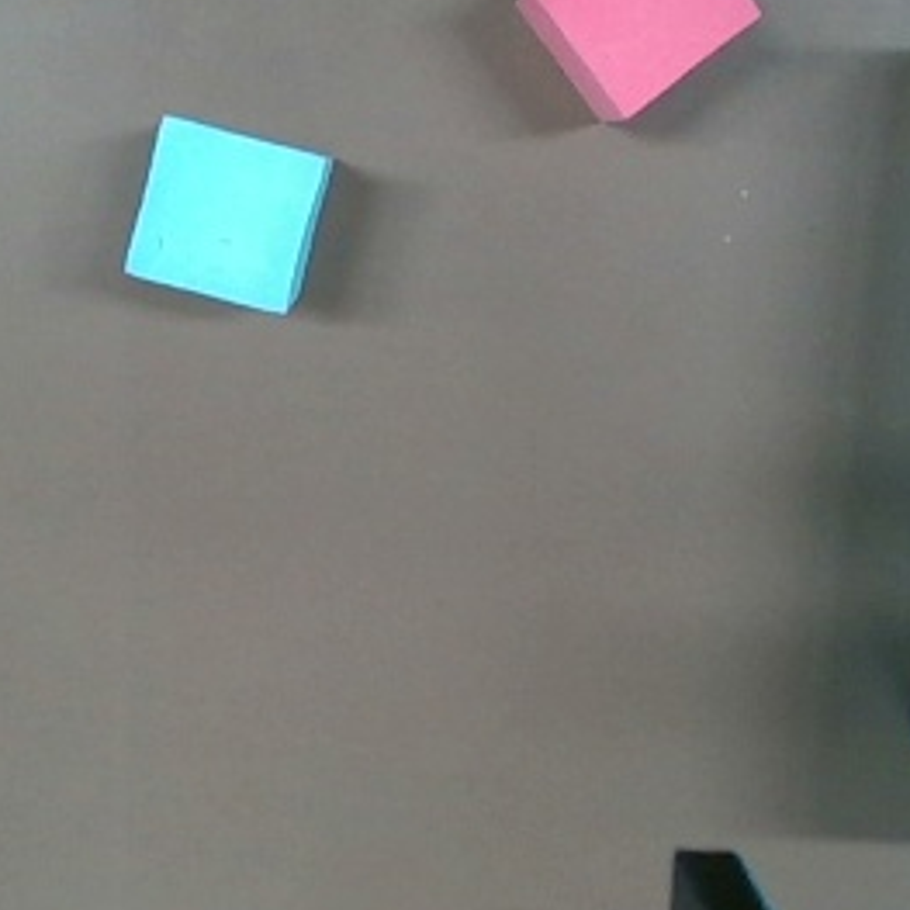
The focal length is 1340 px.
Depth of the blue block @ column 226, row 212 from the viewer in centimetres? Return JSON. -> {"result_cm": 48.7}
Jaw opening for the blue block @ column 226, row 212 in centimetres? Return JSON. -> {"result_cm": 6.4}
